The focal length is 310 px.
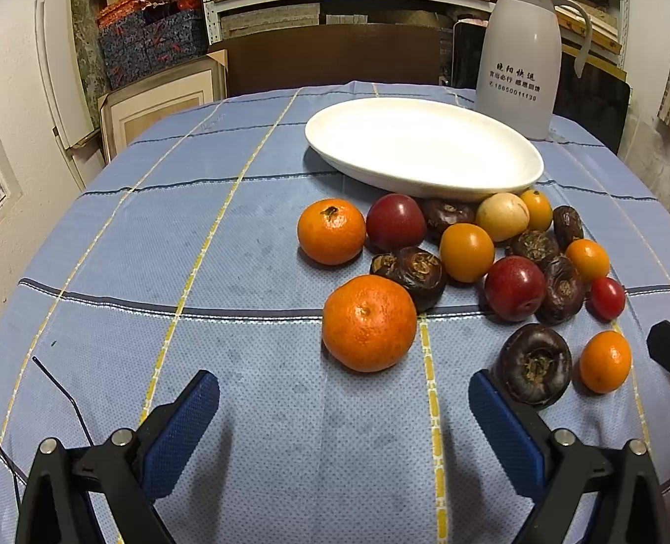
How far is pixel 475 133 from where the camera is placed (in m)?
0.34

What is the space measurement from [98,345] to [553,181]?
477mm

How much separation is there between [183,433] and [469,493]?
4.86 inches

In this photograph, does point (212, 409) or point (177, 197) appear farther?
point (177, 197)

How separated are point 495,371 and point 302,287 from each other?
0.13 metres

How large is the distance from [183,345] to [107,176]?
14.89 inches

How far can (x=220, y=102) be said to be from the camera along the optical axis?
553 millimetres

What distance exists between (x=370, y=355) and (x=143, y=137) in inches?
23.24

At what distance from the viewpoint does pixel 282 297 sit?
0.626 feet

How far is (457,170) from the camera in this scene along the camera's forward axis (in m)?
0.28

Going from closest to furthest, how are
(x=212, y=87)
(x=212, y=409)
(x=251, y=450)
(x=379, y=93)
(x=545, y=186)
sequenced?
(x=212, y=409)
(x=251, y=450)
(x=545, y=186)
(x=379, y=93)
(x=212, y=87)

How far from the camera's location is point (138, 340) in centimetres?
17.0

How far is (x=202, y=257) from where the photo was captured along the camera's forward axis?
8.69 inches

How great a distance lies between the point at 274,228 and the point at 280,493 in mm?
187

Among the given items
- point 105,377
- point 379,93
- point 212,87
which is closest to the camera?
point 105,377

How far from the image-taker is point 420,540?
0.292 feet

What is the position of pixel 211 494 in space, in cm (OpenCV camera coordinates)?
(-6.0, 10.5, 10.7)

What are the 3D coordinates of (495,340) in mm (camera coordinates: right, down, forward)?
(95, 39, 159)

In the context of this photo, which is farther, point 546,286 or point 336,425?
point 546,286

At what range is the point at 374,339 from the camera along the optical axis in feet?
0.42

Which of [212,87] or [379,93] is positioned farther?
[212,87]

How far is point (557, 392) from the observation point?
0.11 metres

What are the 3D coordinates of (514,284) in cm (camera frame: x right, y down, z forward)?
(10.0, 0.6, 14.8)
